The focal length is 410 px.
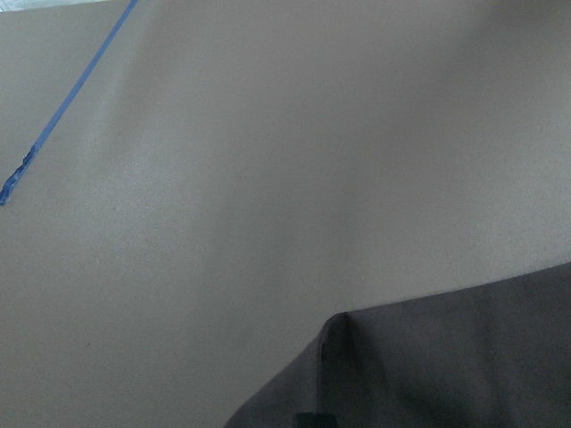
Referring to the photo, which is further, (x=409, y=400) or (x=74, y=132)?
(x=74, y=132)

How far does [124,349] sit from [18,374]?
67 mm

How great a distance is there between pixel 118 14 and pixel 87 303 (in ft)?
1.043

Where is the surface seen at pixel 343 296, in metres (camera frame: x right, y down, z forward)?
(0.029, 0.041, 0.212)

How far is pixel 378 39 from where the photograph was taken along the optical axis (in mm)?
309

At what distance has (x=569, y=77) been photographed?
25.0 centimetres

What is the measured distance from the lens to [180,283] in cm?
24.0

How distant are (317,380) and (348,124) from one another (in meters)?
0.161

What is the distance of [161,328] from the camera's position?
0.229 metres

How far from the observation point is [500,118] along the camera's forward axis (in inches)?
9.71

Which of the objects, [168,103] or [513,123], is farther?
[168,103]

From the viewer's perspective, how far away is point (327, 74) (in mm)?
302

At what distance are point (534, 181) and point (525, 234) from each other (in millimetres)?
34

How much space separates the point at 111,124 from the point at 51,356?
18.2cm

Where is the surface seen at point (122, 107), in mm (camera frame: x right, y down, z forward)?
(-134, -90, 341)

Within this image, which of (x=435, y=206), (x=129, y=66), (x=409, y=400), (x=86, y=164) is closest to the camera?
(x=409, y=400)

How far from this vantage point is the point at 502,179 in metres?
0.225

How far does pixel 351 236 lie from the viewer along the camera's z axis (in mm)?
230

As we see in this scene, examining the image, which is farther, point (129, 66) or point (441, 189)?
point (129, 66)

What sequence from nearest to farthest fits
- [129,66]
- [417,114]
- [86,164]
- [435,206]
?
[435,206]
[417,114]
[86,164]
[129,66]

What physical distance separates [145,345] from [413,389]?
0.457 ft

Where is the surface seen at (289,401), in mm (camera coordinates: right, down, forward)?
(2, 85, 191)

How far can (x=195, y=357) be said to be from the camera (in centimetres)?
21.5
